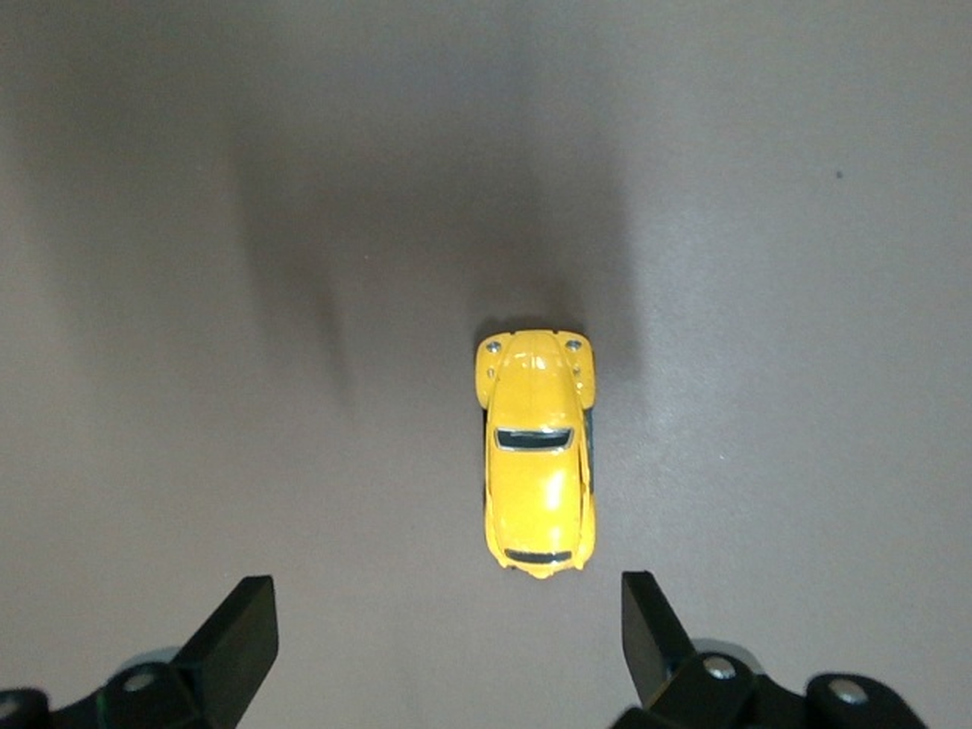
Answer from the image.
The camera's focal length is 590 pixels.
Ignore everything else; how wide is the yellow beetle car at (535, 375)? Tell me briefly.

0.038 m

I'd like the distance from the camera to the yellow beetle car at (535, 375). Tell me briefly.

Roughly 0.202 m.

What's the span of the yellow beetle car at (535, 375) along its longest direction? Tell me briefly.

Roughly 0.095 m.

